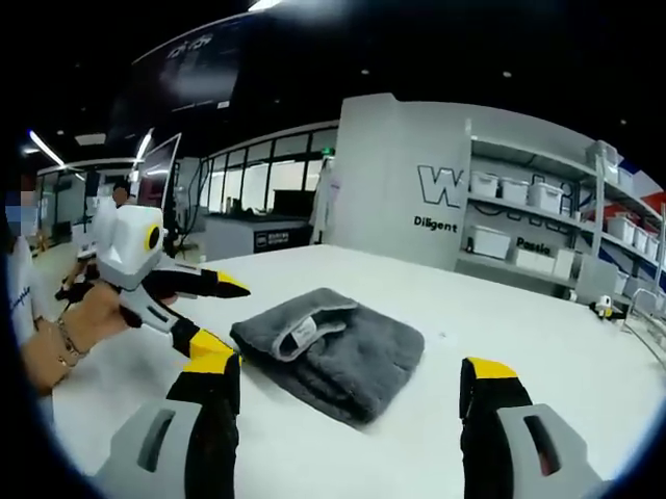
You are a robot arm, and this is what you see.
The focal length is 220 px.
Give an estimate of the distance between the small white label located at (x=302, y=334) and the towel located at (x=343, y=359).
About 0.05 meters.
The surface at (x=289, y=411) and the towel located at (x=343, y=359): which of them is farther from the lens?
The farther one is the towel located at (x=343, y=359).
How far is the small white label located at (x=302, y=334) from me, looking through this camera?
About 0.23 meters.
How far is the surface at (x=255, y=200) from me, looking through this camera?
Depth: 4.46 meters.
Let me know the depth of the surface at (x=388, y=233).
Close to 2.71 meters.
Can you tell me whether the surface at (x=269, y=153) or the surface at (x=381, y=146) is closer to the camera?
The surface at (x=381, y=146) is nearer.
